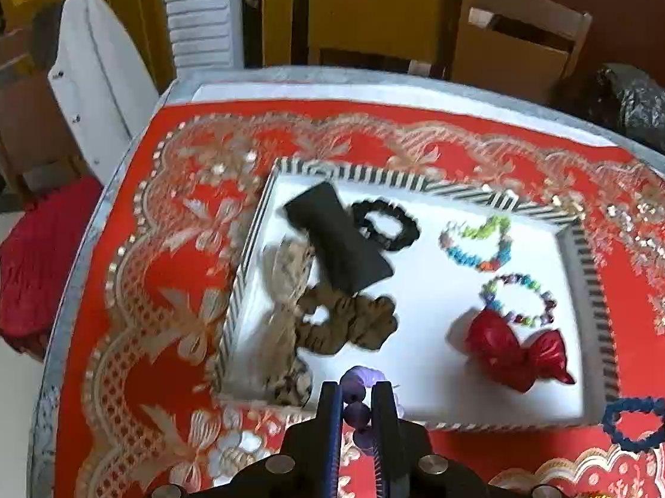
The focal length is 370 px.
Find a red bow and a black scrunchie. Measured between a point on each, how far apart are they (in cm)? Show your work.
Red bow: pixel (512, 365), depth ≈ 27.2 cm
Black scrunchie: pixel (409, 232), depth ≈ 33.9 cm
Difference across the image ≈ 13.7 cm
Depth difference = 33.9 - 27.2 = 6.7 cm
Distance = √(difference across the image² + depth difference²) = √(13.7² + 6.7²) = 15.3 cm
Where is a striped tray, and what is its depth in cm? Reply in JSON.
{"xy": [442, 389], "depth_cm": 28.1}
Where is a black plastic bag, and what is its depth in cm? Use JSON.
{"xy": [622, 98], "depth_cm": 61.1}
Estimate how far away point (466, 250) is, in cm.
35.0
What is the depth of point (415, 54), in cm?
80.4
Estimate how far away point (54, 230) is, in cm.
65.5
